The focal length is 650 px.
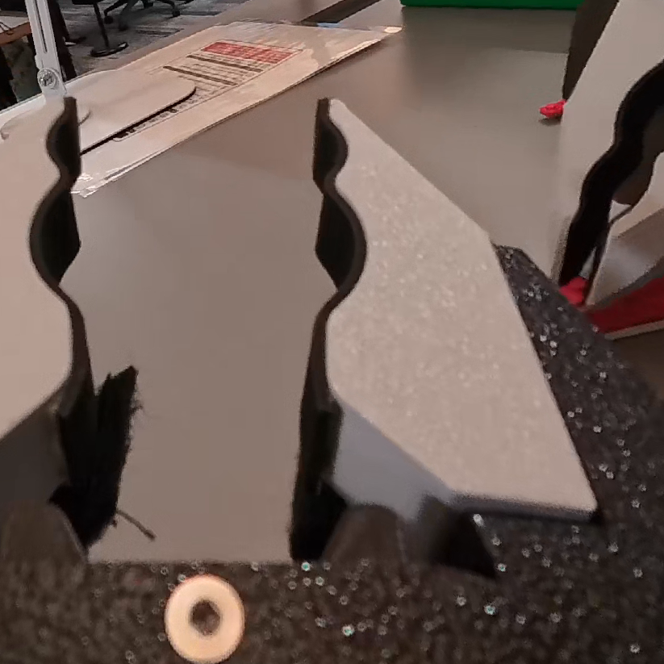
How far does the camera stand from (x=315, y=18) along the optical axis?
0.585m

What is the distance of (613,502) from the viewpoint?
0.244 feet

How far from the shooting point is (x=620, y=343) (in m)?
0.237

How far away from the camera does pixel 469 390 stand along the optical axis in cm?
8.0

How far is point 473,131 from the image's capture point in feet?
1.179

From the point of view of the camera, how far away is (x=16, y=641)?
52 mm
